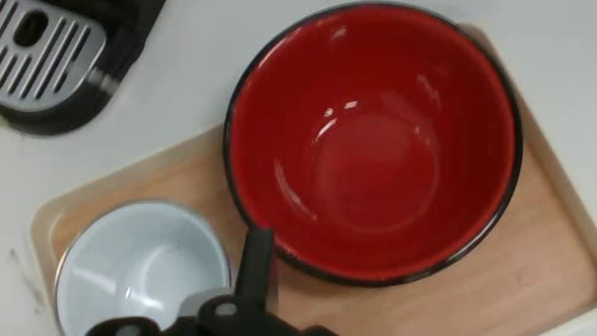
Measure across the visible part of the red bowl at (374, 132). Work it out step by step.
Physical span ≈ 15.1 cm
Opposite edges: (270, 43), (476, 243)
Apparent span = √((476 - 270)² + (243 - 43)²) = 287 px
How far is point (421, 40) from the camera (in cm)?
41.4
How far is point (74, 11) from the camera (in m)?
0.478
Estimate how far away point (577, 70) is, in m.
0.462
